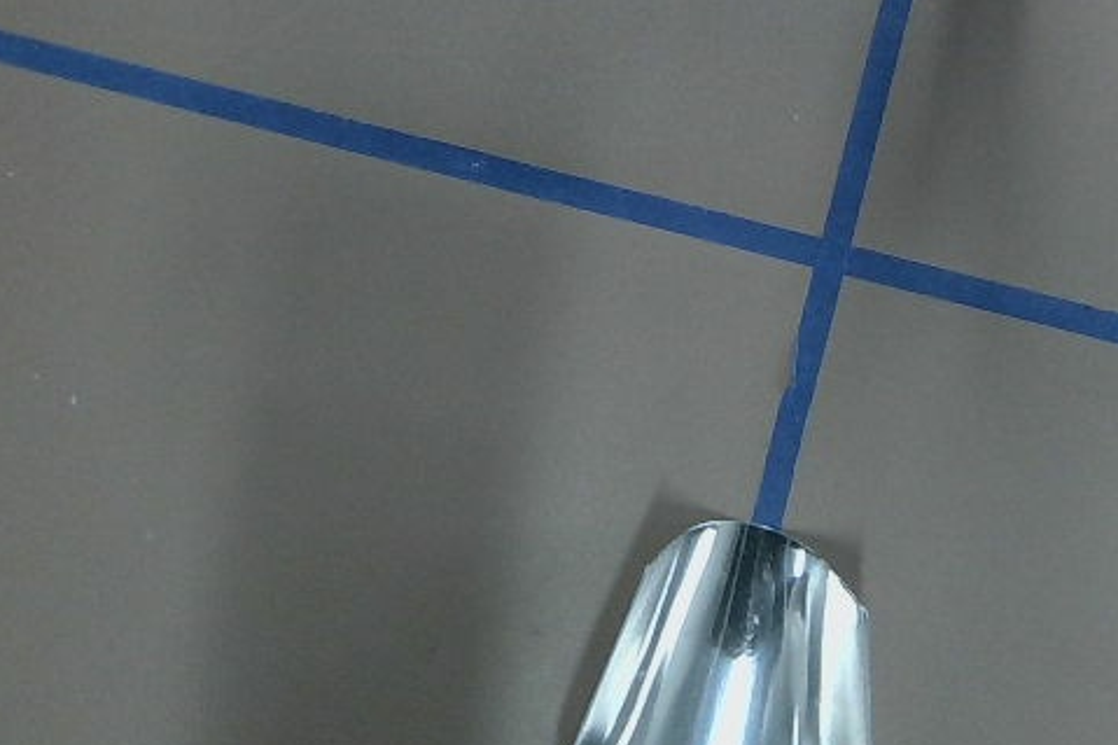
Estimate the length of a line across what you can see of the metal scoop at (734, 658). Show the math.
True span ~ 7.9 cm
Endpoints: (610, 658), (867, 658)
Span in the image = 867 - 610 = 257 px
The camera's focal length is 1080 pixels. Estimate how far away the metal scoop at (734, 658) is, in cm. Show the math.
Distance from the camera = focal length * true span / span in the image = 1080 * 7.9 / 257 = 33.2 cm
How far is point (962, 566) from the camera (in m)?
0.350
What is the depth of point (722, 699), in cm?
32.3
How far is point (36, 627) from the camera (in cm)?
33.2
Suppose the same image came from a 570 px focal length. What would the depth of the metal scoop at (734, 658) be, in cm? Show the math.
Distance from the camera = focal length * true span / span in the image = 570 * 7.9 / 257 = 17.5 cm
